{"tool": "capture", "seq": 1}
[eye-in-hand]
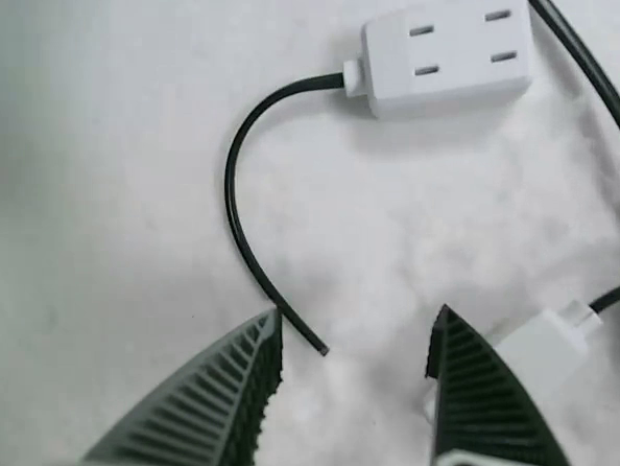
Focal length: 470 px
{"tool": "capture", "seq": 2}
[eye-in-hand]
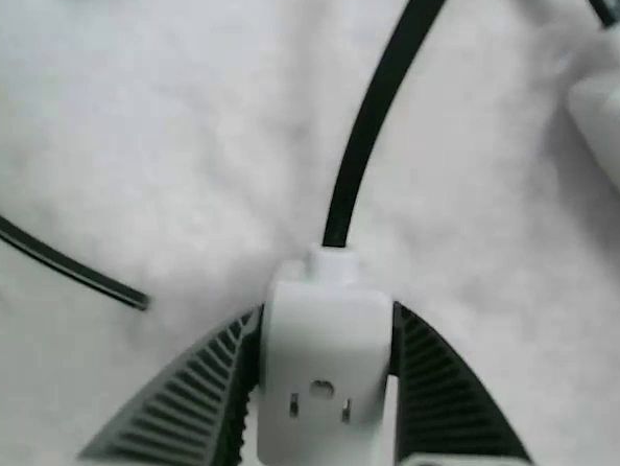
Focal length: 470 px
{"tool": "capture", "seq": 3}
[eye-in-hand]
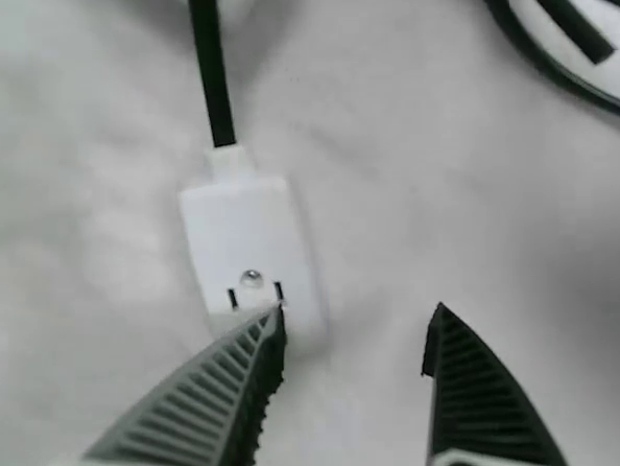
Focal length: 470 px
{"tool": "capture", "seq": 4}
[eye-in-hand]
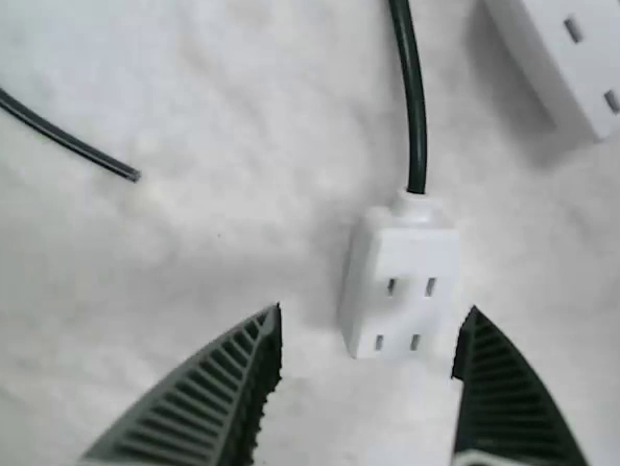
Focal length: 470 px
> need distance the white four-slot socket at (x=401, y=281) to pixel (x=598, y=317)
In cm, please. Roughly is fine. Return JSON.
{"result_cm": 8}
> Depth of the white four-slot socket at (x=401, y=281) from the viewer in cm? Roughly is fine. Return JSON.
{"result_cm": 14}
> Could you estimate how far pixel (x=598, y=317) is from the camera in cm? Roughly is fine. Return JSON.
{"result_cm": 17}
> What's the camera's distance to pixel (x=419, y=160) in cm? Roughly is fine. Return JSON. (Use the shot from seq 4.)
{"result_cm": 12}
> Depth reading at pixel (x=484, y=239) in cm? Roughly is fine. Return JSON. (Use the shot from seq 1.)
{"result_cm": 14}
